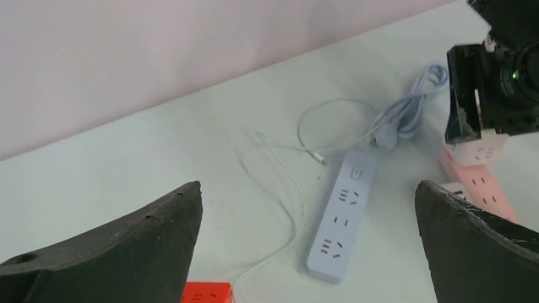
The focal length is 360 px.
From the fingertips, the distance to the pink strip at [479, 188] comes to 37.4 centimetres.
